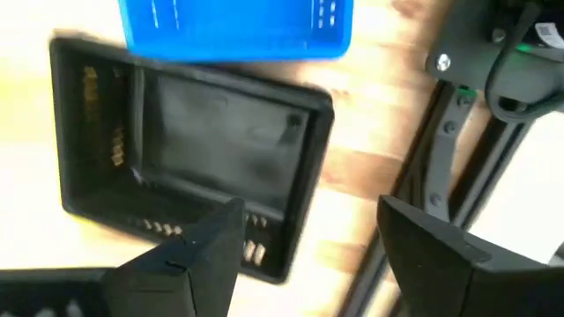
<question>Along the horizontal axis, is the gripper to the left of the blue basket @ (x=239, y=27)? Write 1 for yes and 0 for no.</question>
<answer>0</answer>
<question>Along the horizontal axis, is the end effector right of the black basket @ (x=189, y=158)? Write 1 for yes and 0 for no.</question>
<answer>1</answer>
